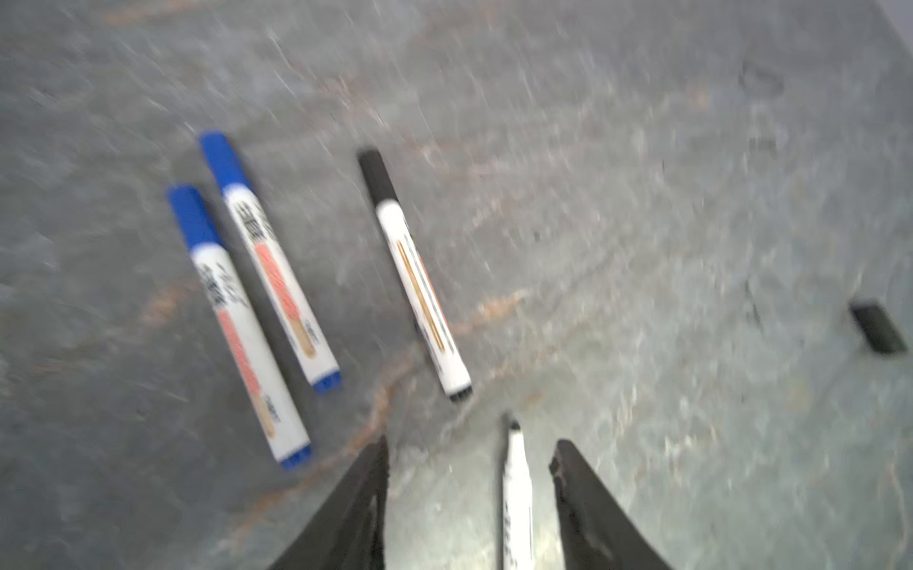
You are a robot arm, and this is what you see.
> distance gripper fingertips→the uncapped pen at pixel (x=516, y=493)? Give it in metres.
Around 0.077 metres.
